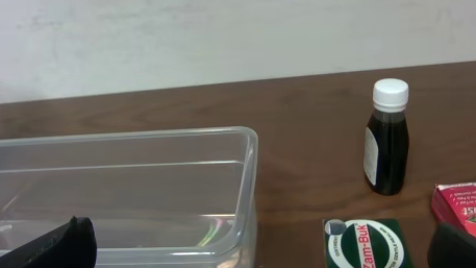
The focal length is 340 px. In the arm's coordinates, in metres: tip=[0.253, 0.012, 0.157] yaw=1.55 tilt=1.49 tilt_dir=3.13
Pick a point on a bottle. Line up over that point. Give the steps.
Bottle: at (385, 144)
Going straight down, the gripper lands: below the image
Offset right in the image ~ 0.098 m
Offset up in the image ~ 0.197 m
Image right, in the arm's axes = (cos(yaw), sin(yaw)) = (cos(1.55), sin(1.55)) = (0.021, 1.000)
Image up, in the arm's axes = (-sin(yaw), cos(yaw)) = (-1.000, 0.021)
Move = offset right * image right + offset up * image up = 0.098 * (0.021, 1.000) + 0.197 * (-1.000, 0.021) = (-0.195, 0.102) m
Target = tip + move = (0.253, 0.012) + (-0.195, 0.102) = (0.058, 0.114) m
Distance to move = sqrt((-0.195)**2 + 0.102**2) = 0.220 m
Lined up already (within 0.02 m)? 0.220 >= 0.02, so no
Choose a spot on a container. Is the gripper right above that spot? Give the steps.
Container: at (158, 184)
Going straight down, the gripper lands: below the image
Offset right in the image ~ -0.122 m
Offset up in the image ~ 0.196 m
Image right, in the arm's axes = (cos(yaw), sin(yaw)) = (cos(1.55), sin(1.55)) = (0.021, 1.000)
Image up, in the arm's axes = (-sin(yaw), cos(yaw)) = (-1.000, 0.021)
Move = offset right * image right + offset up * image up = -0.122 * (0.021, 1.000) + 0.196 * (-1.000, 0.021) = (-0.199, -0.118) m
Target = tip + move = (0.253, 0.012) + (-0.199, -0.118) = (0.054, -0.106) m
Distance to move = sqrt((-0.199)**2 + (-0.118)**2) = 0.231 m
Lined up (within 0.02 m)? 0.231 >= 0.02, so no
